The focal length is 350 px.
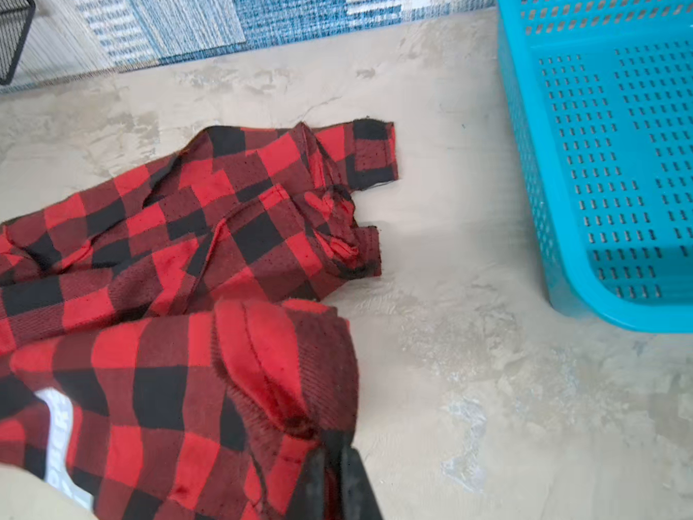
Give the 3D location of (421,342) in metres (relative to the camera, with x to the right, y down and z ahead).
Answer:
(0.060, 0.064, 0.284)

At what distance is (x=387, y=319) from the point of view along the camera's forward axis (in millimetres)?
295

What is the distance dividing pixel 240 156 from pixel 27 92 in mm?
376

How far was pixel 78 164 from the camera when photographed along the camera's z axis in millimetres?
419

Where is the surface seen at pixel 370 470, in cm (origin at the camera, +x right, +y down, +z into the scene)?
(1.7, 14.5, 25.1)

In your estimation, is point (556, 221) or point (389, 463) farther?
point (389, 463)

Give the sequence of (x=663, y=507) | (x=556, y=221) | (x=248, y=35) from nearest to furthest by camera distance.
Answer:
1. (x=556, y=221)
2. (x=663, y=507)
3. (x=248, y=35)

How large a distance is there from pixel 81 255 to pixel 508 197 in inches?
16.39

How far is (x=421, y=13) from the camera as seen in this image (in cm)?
46.2

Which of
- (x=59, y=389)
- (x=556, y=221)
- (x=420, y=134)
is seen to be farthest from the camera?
(x=420, y=134)

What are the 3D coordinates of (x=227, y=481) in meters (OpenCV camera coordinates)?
(-0.080, 0.139, 0.224)

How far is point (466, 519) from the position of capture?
0.765ft

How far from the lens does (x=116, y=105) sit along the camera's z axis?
17.86 inches

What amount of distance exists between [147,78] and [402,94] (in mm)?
341

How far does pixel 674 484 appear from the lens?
23.0cm

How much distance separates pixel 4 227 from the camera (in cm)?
35.6

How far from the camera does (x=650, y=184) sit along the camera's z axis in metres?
0.311

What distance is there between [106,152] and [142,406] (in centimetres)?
32.6

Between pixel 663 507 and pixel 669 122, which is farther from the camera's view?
pixel 669 122

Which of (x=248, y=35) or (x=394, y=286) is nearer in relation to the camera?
(x=394, y=286)

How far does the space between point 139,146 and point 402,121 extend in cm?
31.1

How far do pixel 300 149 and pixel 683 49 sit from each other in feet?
1.270

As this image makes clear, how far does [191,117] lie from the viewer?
1.397 ft
